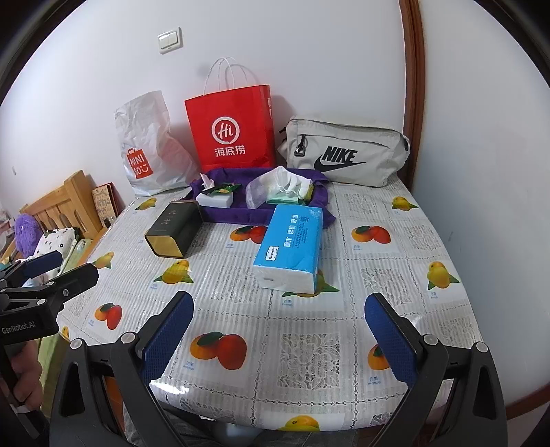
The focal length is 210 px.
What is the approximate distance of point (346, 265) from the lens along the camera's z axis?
13.81 inches

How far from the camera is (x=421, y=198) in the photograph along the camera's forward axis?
627mm

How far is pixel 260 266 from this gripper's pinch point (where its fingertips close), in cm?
17.0

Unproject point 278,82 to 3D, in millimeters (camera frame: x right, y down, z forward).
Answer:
(-3, -482, 546)

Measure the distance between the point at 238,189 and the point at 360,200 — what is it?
32.7 cm

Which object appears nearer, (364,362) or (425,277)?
(364,362)

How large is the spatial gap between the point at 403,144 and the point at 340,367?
0.63m

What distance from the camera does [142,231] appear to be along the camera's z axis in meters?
0.47

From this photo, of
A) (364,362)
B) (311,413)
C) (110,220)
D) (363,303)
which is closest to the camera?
(311,413)

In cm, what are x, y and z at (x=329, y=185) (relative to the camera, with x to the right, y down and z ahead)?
(13.7, -13.5, 56.1)

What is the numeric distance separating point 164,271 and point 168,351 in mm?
345

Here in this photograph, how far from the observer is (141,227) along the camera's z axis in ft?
1.61

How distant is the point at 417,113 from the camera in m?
0.52

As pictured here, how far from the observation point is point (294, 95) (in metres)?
0.57

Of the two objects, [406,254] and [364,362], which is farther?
[406,254]

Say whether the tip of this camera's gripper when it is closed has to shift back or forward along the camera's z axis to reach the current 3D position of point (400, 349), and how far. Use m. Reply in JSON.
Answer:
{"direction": "back", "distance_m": 0.062}

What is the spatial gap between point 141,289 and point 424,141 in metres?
0.90

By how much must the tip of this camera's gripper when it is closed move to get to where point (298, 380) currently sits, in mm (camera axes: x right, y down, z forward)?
(23, 144, 87)

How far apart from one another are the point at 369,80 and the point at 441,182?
15.85 inches

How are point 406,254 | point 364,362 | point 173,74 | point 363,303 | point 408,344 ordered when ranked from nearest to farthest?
1. point 408,344
2. point 364,362
3. point 363,303
4. point 406,254
5. point 173,74

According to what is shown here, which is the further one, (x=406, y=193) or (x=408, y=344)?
(x=406, y=193)

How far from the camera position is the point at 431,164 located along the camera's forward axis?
539mm

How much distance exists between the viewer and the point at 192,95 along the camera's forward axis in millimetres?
564

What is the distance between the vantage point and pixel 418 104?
499 mm

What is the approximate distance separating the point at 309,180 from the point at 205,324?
0.36 metres

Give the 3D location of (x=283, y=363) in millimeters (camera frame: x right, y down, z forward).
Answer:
(6, 166, 235)

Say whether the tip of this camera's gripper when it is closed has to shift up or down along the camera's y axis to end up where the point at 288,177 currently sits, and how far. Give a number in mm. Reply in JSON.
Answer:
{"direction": "up", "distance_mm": 167}
